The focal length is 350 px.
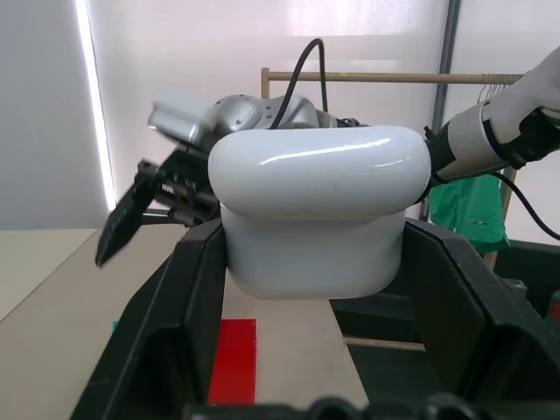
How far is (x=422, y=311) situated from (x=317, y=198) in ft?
0.123

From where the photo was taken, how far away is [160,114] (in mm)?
214

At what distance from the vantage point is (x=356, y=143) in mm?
78

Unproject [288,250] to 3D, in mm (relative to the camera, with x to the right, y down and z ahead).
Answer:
(2, 10, 91)

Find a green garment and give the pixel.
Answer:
[469,206]

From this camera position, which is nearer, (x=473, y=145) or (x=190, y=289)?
(x=190, y=289)

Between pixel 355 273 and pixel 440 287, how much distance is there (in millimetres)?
24

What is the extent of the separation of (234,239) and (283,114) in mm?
181

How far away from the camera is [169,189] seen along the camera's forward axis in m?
0.241

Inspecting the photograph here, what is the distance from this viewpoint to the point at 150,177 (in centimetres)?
24.1

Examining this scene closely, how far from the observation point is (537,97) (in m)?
0.272

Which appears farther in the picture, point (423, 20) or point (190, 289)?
point (423, 20)

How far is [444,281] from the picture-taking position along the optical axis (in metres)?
0.072

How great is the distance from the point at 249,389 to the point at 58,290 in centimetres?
33.9

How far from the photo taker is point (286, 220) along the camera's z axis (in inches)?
3.50

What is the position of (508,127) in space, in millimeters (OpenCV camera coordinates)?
(195, -72, 292)

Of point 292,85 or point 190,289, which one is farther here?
point 292,85

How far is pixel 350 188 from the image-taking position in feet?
0.252
